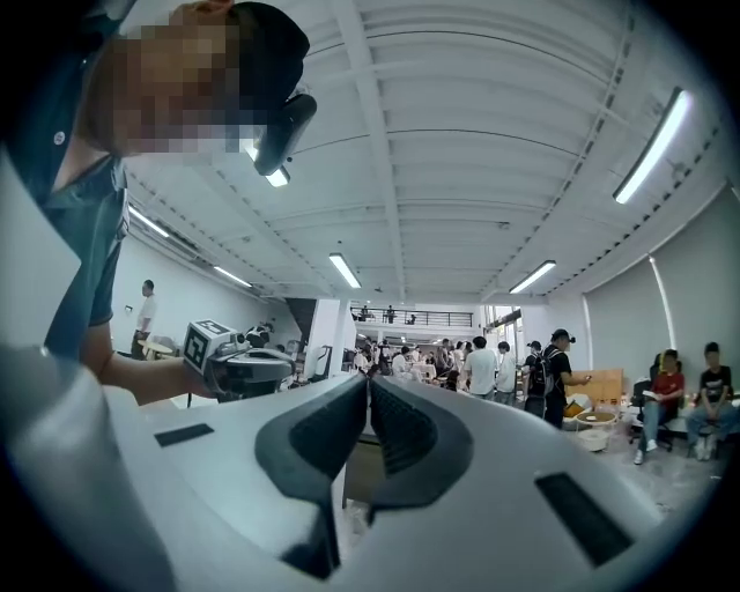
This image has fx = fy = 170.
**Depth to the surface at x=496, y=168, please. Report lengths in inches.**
about 45 inches

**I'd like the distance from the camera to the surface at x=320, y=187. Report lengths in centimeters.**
about 161 centimeters

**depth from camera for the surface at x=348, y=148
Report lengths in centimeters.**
about 119 centimeters

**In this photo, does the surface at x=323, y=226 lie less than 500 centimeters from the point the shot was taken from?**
yes

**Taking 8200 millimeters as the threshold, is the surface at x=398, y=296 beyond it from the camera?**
no

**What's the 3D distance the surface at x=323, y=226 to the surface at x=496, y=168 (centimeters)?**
about 207 centimeters

